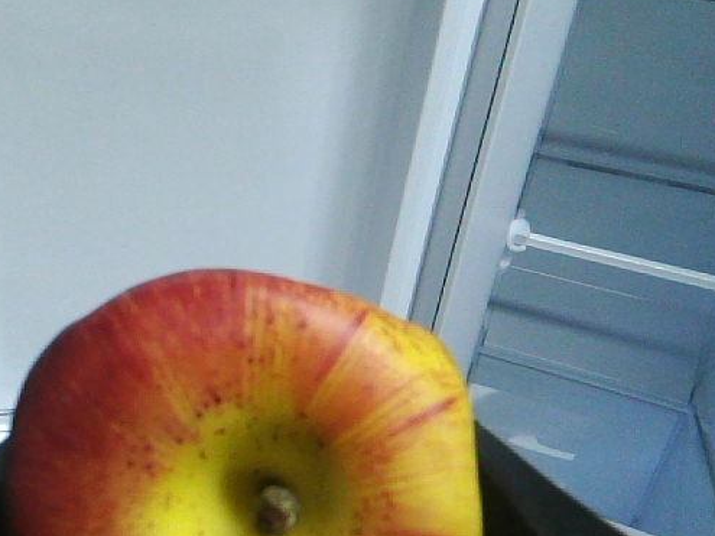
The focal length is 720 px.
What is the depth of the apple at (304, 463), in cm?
8.8
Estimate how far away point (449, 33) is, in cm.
39.2
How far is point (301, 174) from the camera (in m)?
0.443
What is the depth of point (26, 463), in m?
0.087
